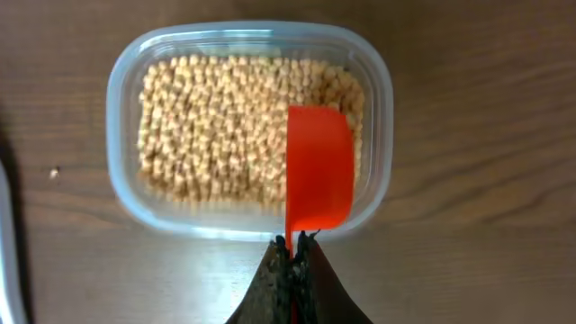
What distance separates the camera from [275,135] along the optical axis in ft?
0.62

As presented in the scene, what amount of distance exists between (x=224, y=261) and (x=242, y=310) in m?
0.20

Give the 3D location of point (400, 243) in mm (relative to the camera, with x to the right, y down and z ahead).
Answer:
(92, 67, 233)

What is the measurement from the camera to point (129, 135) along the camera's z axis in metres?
0.17

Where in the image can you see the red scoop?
(317, 171)

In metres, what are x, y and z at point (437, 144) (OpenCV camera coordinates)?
(0.118, -0.012, 0.224)

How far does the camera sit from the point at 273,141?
190 mm

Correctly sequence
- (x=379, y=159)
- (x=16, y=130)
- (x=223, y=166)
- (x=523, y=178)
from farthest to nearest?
(x=16, y=130) > (x=523, y=178) > (x=223, y=166) > (x=379, y=159)

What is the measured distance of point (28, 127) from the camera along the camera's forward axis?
245mm

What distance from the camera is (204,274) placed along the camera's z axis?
247 mm

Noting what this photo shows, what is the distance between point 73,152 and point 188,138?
0.13 m

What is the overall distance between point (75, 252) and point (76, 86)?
14.2 centimetres

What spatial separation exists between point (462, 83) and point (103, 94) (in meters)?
0.28

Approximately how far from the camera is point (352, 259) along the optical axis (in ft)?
0.78

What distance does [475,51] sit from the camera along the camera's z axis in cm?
21.7

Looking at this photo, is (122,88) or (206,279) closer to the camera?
(122,88)

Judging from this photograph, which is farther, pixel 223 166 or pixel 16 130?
pixel 16 130

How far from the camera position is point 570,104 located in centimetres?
21.6
